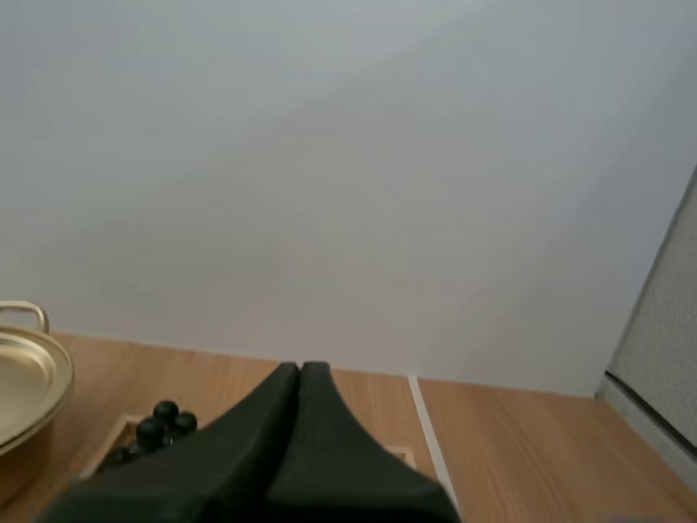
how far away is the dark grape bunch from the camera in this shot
342 mm
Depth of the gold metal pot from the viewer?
331 mm
